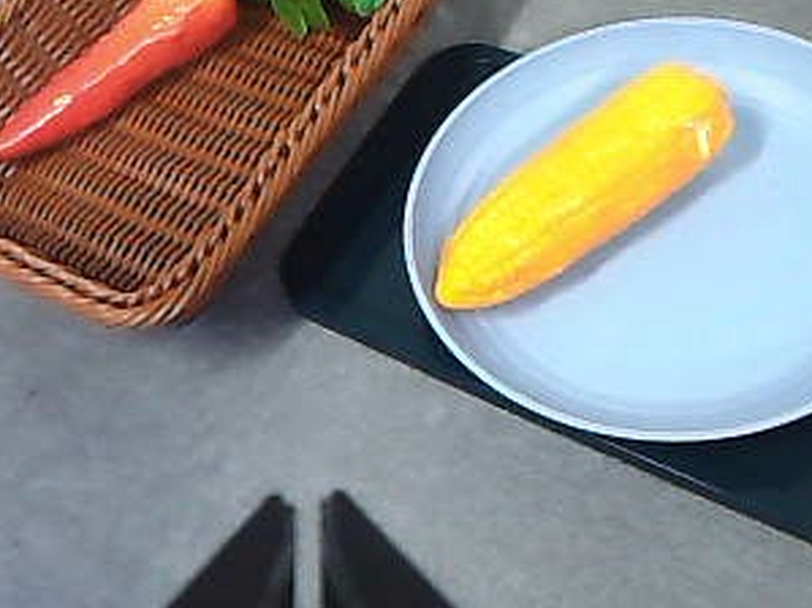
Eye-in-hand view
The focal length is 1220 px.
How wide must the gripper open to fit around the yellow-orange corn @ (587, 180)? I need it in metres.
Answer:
0.044 m
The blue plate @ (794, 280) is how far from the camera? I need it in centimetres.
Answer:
45.8 cm
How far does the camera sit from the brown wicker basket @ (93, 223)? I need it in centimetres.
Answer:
55.6 cm
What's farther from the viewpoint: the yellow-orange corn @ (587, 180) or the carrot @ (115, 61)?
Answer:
the carrot
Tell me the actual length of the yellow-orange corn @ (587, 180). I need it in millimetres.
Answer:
136 mm
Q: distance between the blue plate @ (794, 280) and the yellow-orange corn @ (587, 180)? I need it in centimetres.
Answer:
8.5 cm
